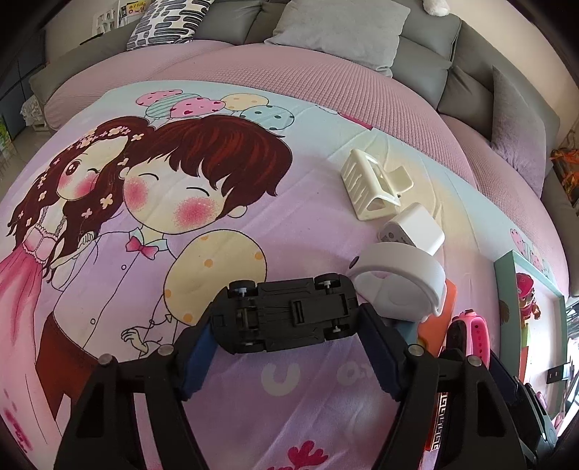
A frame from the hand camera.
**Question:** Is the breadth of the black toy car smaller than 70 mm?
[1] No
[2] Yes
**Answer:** 2

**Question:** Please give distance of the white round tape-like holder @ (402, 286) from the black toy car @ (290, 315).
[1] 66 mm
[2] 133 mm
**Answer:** 1

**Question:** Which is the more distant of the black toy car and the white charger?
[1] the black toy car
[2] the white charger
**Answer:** 2

